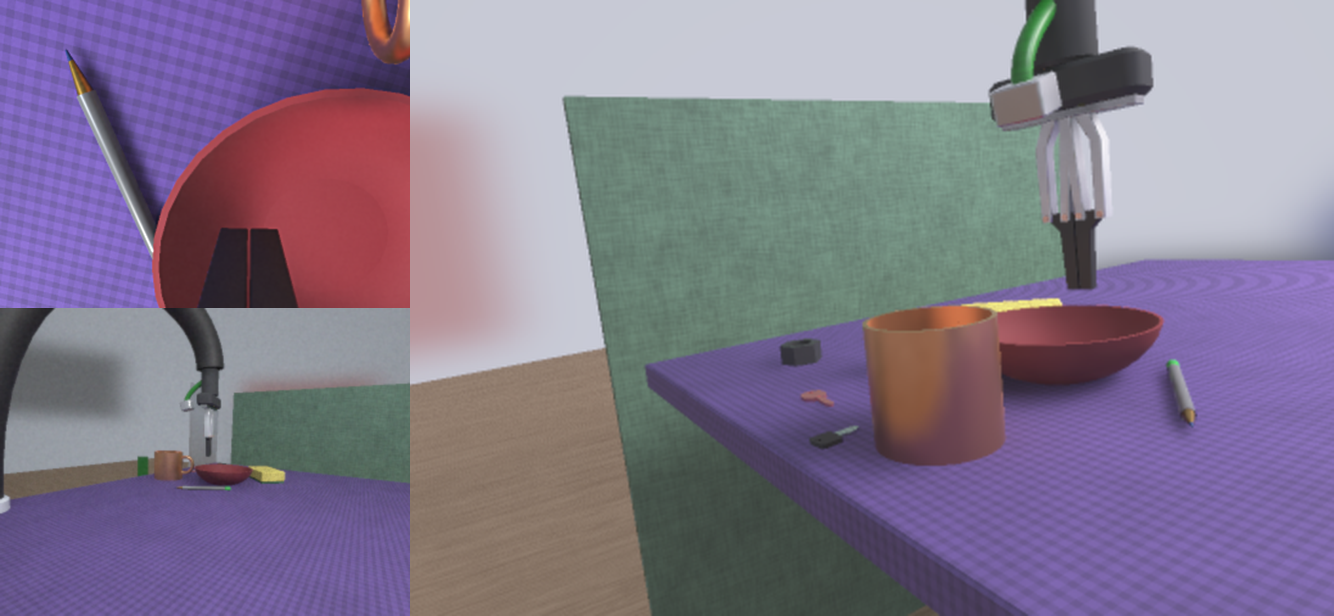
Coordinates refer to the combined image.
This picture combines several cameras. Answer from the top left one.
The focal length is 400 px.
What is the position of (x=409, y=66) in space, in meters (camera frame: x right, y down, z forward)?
(0.098, -0.042, 0.182)

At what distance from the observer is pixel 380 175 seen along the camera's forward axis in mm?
192

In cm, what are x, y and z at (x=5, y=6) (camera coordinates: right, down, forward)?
(-9.4, -7.0, 20.2)

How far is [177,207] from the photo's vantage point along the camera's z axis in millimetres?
176

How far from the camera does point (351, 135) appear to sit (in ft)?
0.593

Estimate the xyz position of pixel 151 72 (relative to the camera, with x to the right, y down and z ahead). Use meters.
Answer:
(-0.025, -0.040, 0.200)

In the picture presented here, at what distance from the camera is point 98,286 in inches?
9.29

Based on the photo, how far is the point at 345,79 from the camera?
0.615ft

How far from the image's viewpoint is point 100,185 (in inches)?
8.64

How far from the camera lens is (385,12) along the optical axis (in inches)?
6.08

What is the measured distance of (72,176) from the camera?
0.221 metres

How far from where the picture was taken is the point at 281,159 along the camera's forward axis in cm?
19.4
